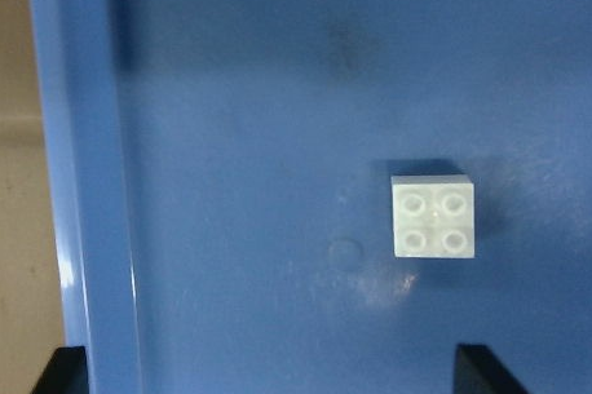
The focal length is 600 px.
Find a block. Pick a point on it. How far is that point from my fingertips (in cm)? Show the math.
Where the fingertips would meet: pixel (273, 353), depth ≈ 16.0 cm
Block: pixel (432, 206), depth ≈ 24.9 cm
Forward = object depth − fingertip depth = 24.9 − 16.0 = 8.9 cm
Right of the fingertips ≈ 7.3 cm
Down from the fingertips ≈ -2.9 cm
Total distance = √(forward² + right² + down²) = √(8.9² + 7.3² + (-2.9)²) = 11.9 cm
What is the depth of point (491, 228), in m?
0.264
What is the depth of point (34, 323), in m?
0.330
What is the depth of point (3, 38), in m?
0.307
